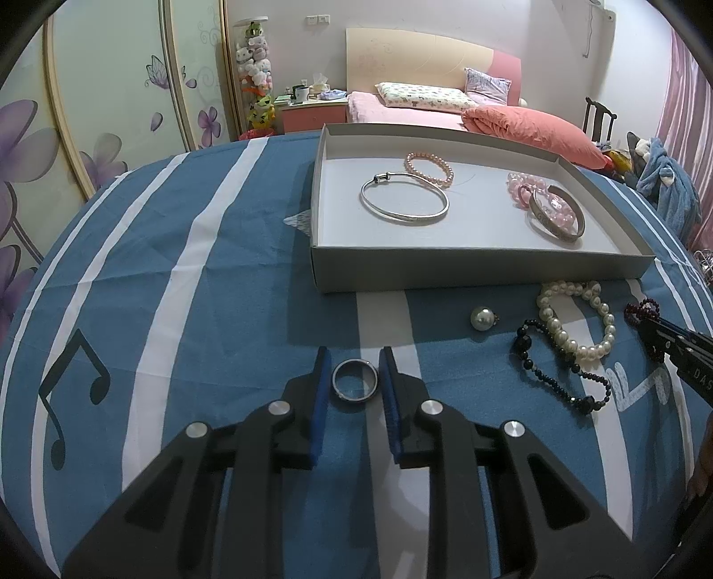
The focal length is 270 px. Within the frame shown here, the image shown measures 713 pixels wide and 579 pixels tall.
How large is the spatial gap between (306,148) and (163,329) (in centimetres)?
25.1

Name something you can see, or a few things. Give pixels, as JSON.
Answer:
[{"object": "ring", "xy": [355, 380]}]

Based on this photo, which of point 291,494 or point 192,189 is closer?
point 291,494

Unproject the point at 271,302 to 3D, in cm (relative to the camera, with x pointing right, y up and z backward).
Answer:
(-4.7, -0.7, -14.9)

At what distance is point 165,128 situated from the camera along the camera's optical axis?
2.868 feet

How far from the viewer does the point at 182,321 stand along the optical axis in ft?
0.45

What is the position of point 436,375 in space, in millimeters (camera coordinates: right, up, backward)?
(39, -41, -123)

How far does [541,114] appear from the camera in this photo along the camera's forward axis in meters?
0.94

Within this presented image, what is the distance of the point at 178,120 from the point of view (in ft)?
3.16

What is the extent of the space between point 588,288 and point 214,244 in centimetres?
28.1

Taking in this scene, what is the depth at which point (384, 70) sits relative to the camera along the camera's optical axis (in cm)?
151.7

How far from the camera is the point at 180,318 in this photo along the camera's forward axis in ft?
0.46

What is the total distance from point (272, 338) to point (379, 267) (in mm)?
65

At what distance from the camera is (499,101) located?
1.54m

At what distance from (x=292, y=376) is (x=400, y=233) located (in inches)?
4.68

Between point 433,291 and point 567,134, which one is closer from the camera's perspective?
point 433,291

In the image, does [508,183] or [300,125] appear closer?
[508,183]

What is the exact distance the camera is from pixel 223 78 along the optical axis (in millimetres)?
1336
